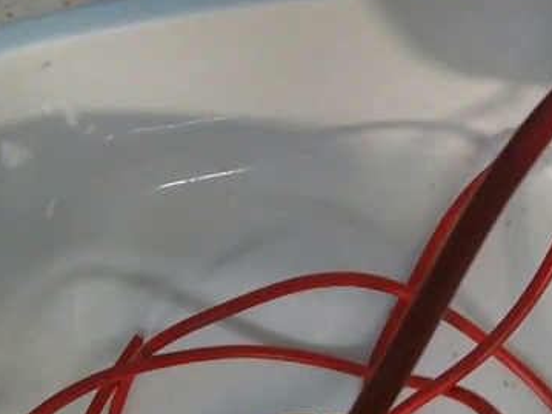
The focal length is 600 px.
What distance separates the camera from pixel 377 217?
14.5cm

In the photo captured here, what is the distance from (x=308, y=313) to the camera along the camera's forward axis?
146 millimetres

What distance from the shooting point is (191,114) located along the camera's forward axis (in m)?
0.124

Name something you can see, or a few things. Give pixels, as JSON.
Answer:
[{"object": "red cable", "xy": [495, 194]}]

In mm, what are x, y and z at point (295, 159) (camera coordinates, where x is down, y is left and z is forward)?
(-11, -5, 145)

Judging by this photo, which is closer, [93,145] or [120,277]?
[93,145]

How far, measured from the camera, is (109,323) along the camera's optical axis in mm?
154

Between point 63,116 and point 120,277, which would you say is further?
point 120,277

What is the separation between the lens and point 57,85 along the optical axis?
4.19 inches

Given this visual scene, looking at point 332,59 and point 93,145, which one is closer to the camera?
point 332,59

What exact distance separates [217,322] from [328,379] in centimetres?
3.1

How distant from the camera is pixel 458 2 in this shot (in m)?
0.090

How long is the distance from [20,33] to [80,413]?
3.79 inches

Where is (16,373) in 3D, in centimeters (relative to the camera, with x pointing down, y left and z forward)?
(3.9, 6.1, 14.2)

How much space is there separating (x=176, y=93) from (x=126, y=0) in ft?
0.075

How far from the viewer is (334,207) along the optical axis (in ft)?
0.481

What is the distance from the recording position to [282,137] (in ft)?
0.453

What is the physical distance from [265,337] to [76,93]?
7.3 cm
